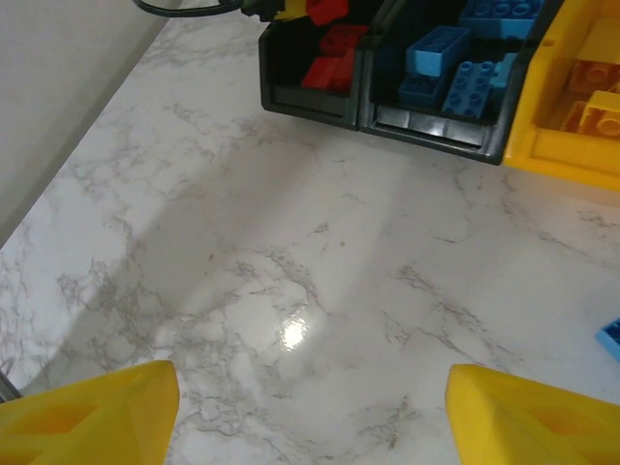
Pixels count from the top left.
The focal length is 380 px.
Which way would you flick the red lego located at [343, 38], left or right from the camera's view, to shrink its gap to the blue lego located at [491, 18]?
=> right
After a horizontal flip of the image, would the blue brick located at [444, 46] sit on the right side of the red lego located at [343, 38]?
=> no
